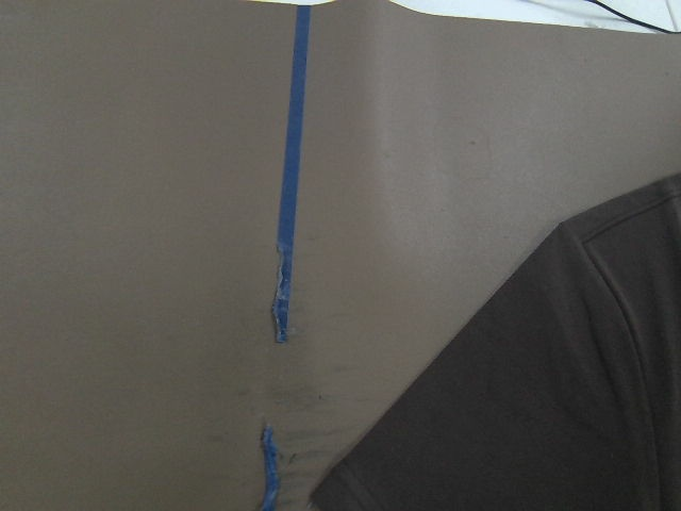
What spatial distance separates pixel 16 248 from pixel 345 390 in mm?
205

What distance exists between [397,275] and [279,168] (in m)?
0.10

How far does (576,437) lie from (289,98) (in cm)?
27.2

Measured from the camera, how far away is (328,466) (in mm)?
250

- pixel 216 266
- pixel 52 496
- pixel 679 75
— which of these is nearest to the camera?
pixel 52 496

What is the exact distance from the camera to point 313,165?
32.0 cm

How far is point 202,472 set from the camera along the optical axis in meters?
0.24

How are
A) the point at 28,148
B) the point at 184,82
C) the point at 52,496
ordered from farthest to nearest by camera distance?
the point at 184,82, the point at 28,148, the point at 52,496

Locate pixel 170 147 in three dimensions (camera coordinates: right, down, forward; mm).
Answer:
(-109, -71, 318)

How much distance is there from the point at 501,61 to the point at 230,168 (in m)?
0.22

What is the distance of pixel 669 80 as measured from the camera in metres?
0.37

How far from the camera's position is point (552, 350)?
283 millimetres

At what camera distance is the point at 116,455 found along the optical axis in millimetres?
245

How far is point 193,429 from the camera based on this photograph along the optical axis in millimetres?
253

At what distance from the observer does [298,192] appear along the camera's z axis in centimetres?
31.2

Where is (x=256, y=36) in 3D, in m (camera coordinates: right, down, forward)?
(-0.061, -0.161, 0.359)

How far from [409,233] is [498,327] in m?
0.08

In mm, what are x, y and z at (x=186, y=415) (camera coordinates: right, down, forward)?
(-79, 81, 255)

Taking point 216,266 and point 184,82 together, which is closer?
point 216,266

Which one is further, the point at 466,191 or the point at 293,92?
the point at 293,92

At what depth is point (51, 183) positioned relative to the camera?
302 millimetres

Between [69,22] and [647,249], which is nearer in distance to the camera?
[647,249]

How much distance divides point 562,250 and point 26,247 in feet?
1.05
